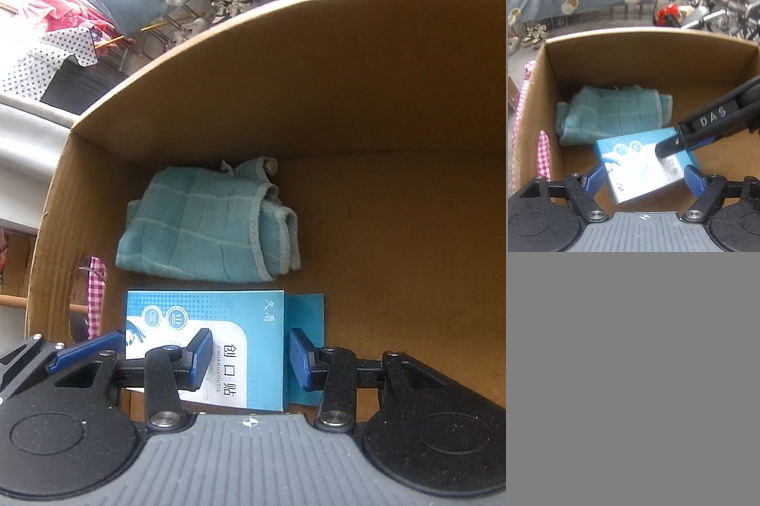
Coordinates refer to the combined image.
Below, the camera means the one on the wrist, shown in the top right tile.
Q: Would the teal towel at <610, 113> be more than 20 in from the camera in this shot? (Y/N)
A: N
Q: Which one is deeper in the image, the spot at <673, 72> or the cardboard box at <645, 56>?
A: the spot at <673, 72>
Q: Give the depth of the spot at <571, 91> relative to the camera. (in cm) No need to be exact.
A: 24 cm
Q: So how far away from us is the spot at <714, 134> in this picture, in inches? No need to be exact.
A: 4 in
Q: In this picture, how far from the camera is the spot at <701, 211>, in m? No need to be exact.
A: 0.06 m
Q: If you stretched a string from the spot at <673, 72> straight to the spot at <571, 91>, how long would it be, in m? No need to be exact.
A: 0.17 m
